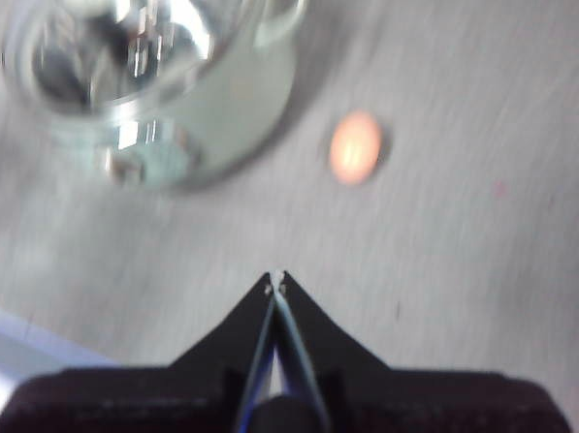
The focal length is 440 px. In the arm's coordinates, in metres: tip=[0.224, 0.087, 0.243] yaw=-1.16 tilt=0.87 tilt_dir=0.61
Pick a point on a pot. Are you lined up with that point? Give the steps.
Pot: at (219, 93)
Where the gripper would land if lowered straight down: (344, 370)
Offset right in the image: about -0.072 m
Offset up in the image: about 0.187 m
Image right, in the arm's axes = (cos(yaw), sin(yaw)) = (cos(-1.16), sin(-1.16)) = (0.399, -0.917)
Image up, in the arm's axes = (-sin(yaw), cos(yaw)) = (0.917, 0.399)
Move = offset right * image right + offset up * image up = -0.072 * (0.399, -0.917) + 0.187 * (0.917, 0.399) = (0.143, 0.141) m
Target = tip + move = (0.224, 0.087) + (0.143, 0.141) = (0.367, 0.228) m
Length of the move = sqrt(0.143^2 + 0.141^2) = 0.201 m
Lined up (within 0.02 m)? 0.201 >= 0.02, so no
